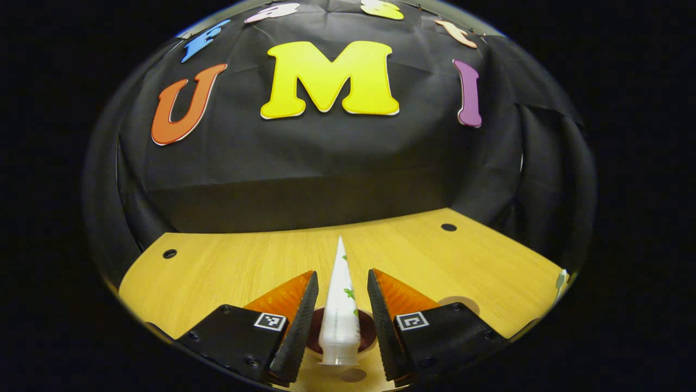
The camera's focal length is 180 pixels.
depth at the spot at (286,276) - 27.9cm
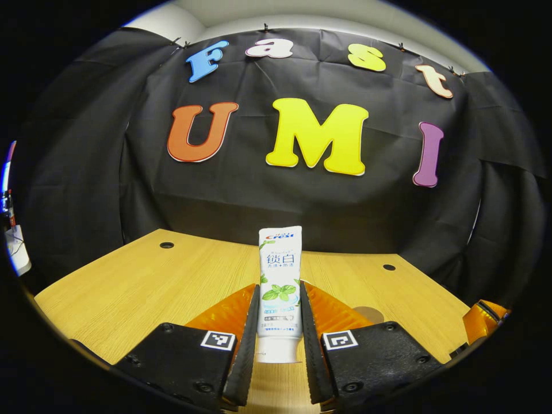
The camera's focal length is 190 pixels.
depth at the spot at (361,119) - 55.2cm
